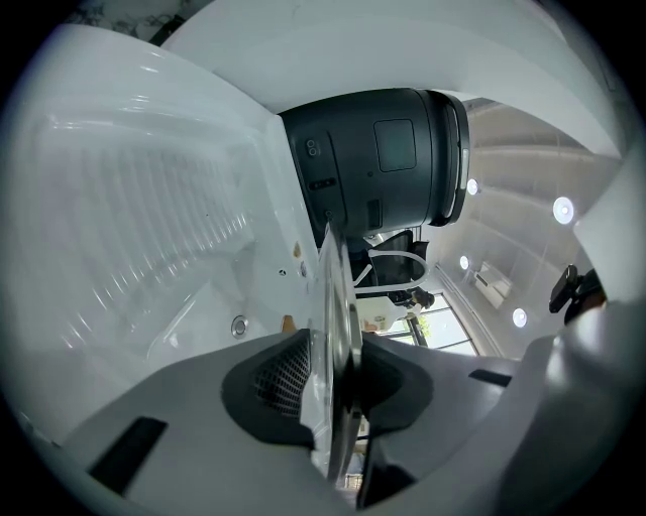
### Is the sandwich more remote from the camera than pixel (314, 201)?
Not in this picture

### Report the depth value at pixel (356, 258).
745 millimetres

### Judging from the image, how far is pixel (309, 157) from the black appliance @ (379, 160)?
216 millimetres

